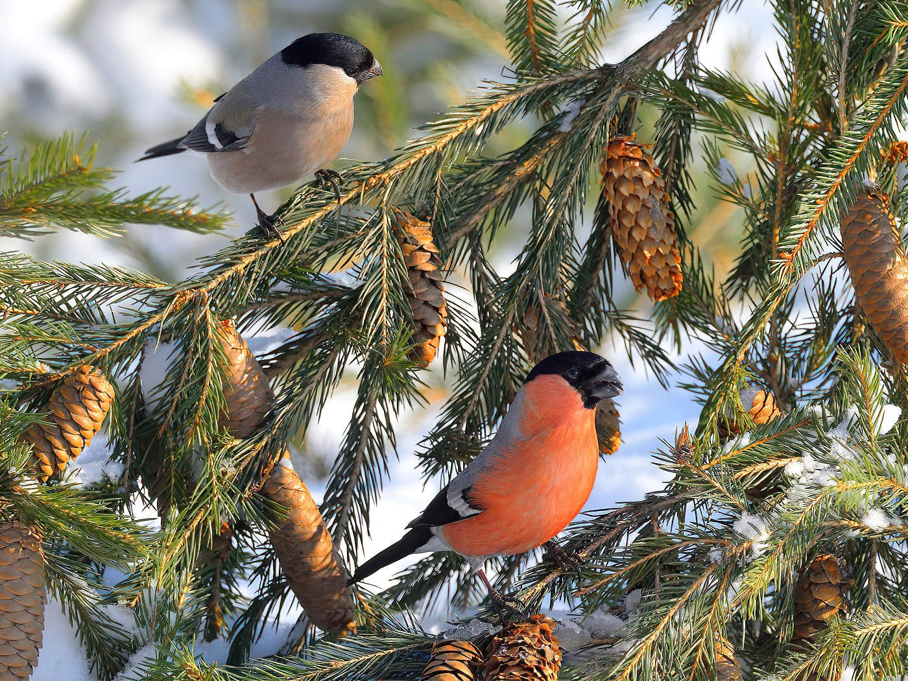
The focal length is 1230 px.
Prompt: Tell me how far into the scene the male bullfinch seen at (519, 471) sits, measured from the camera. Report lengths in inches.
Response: Around 20.7 in.

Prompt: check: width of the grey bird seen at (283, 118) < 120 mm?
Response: Yes.

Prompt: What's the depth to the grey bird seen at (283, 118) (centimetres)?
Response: Around 58.5 cm.

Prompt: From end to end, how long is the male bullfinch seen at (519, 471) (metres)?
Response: Around 0.142 m.

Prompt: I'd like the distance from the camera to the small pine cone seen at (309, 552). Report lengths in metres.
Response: Around 0.518 m.

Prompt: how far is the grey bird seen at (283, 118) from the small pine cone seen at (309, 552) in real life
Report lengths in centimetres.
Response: Around 20.7 cm.

